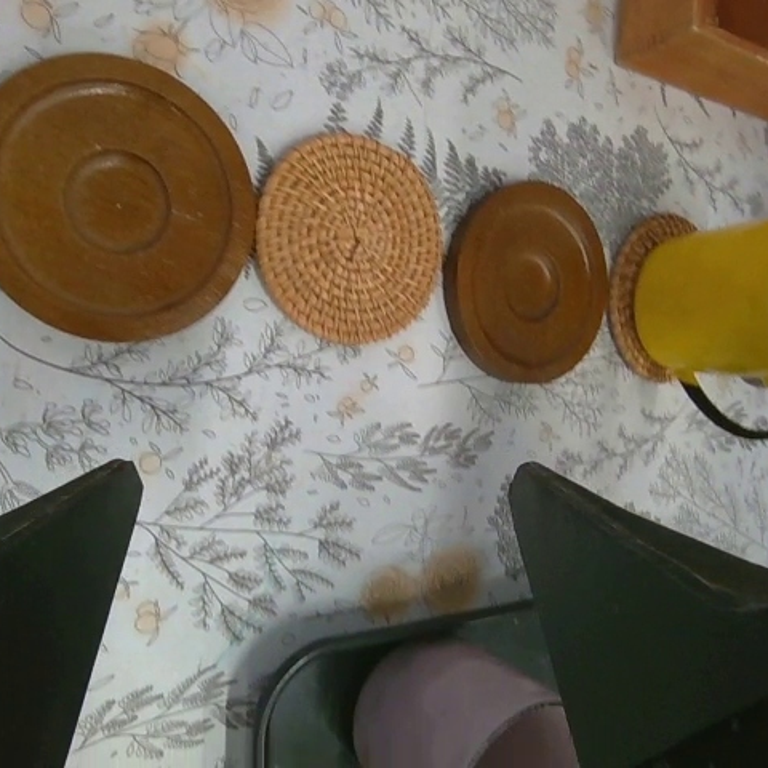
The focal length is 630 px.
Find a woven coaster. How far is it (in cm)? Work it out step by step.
Pixel: (346, 224)
Edge pixels: (349, 136), (349, 343)
Span in pixels = 343 − 136 = 207 px
Actual span ≈ 9.4 cm
Distance from the camera = focal length × actual span / span in pixels = 630 × 9.4 / 207 = 28.6 cm
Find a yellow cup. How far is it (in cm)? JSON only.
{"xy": [744, 300], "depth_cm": 31.0}
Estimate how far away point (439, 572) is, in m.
0.334
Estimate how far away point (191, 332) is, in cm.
26.5
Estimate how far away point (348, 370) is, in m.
0.301
